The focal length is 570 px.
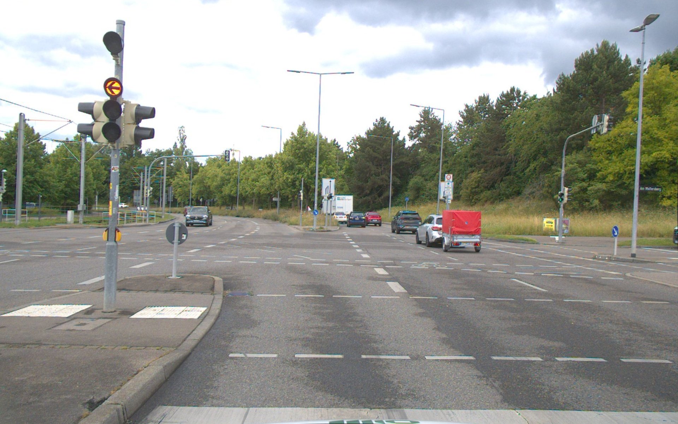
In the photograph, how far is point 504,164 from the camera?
73.4m

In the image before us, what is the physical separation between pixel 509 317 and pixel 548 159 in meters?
57.2

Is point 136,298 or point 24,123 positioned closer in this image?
point 136,298

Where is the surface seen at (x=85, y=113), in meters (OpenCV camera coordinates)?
(-3.52, -1.23, 7.75)

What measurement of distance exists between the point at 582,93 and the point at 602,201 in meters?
10.1

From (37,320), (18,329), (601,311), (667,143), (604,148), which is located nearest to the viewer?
(18,329)

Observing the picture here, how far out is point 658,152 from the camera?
4503cm

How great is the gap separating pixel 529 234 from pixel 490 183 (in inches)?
1284

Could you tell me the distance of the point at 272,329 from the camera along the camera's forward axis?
7.38 metres

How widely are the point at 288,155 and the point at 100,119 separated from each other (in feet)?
186

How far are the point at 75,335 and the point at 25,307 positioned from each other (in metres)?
2.28

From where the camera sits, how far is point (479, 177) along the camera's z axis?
2795 inches

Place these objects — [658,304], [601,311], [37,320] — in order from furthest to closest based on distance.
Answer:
[658,304] → [601,311] → [37,320]

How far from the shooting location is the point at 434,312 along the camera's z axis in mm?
8768

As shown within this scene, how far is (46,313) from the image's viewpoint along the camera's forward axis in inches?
307

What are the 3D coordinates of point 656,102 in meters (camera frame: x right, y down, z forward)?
(26.58, -8.59, 48.49)

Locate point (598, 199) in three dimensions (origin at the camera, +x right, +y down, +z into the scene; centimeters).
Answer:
(2425, -79, 5442)

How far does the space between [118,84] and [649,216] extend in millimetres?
45666

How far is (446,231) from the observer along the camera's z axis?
24.0 m

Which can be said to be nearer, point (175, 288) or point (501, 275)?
point (175, 288)

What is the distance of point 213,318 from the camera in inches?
307

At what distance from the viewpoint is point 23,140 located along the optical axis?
67870mm
